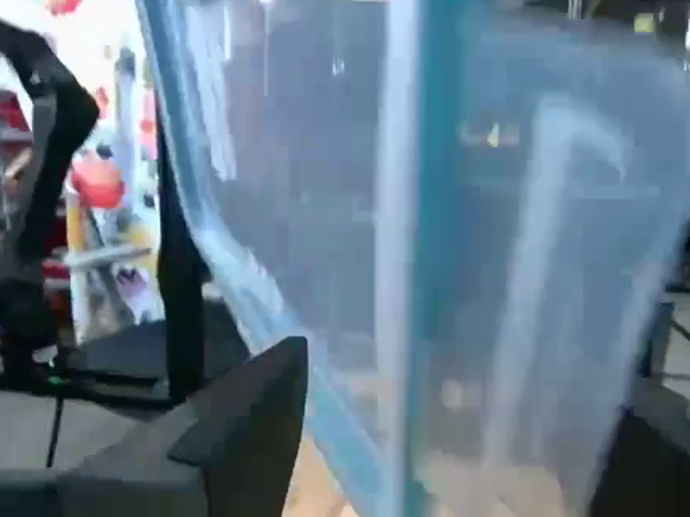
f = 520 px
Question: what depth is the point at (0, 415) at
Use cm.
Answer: 211.4 cm

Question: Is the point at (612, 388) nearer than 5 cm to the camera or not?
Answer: no

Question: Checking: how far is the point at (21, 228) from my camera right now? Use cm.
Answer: 68.9 cm

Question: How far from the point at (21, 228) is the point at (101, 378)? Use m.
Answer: 0.220 m

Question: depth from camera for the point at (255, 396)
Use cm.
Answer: 7.6 cm

